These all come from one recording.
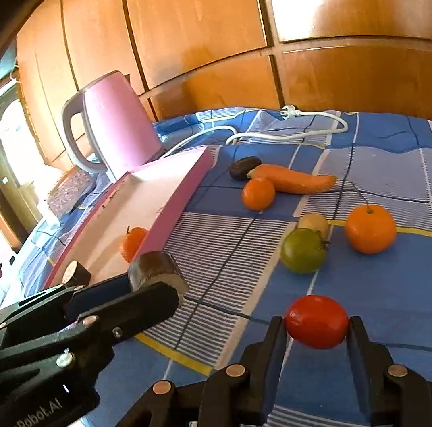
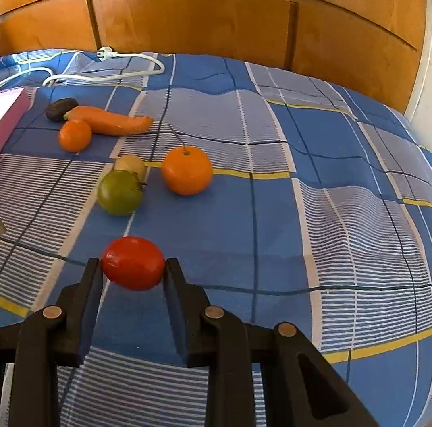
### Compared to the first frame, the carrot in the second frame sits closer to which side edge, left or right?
left

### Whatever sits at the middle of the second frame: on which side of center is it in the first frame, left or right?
right

